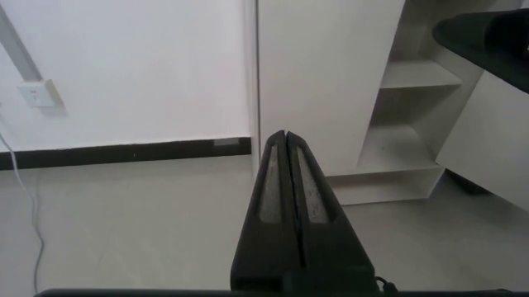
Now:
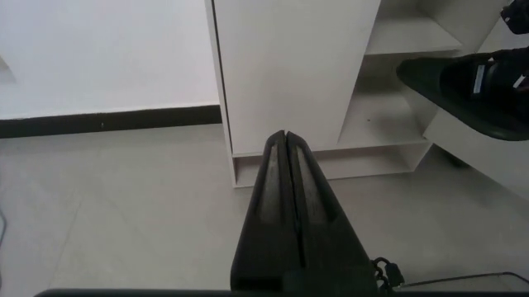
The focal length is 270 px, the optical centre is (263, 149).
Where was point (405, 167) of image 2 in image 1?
[419, 194]
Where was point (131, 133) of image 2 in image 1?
[161, 162]
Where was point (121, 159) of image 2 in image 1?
[152, 186]
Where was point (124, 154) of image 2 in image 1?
[154, 182]
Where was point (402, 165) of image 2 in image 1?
[417, 191]
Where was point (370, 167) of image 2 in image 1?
[387, 193]
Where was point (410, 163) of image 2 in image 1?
[424, 190]
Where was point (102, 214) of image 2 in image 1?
[134, 237]
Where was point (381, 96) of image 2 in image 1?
[392, 128]
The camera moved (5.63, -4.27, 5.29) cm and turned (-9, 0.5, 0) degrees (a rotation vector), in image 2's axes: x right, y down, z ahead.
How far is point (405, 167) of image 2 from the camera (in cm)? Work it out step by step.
In image 1: (419, 194)
Lens distortion: small
Without the rotation = (419, 194) rotated by (9, -0.5, 0) degrees = (414, 151)
Disparity in y = 151 − 167 = -16 px
Pixels from centre = 151 − 149 = 2 px
Depth = (focal length × move down − pixels from centre × move ahead) / disparity = (270 × (-4.27) − 2 × 5.29) / (-16) = (-1152.9 − 10.58) / (-16) = -1163.48 / (-16) = 72.7 cm
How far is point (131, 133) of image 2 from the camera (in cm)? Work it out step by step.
In image 1: (161, 162)
Lens distortion: small
Without the rotation = (161, 162) rotated by (9, -0.5, 0) degrees = (158, 119)
Disparity in x = 158 − 131 = 27 px
Pixels from centre = 158 − 263 = -105 px
Depth = (focal length × move right − pixels from centre × move ahead) / disparity = (270 × 5.63 − (-105) × 5.29) / 27 = (1520.1 − (-555.45)) / 27 = 2075.55 / 27 = 76.9 cm
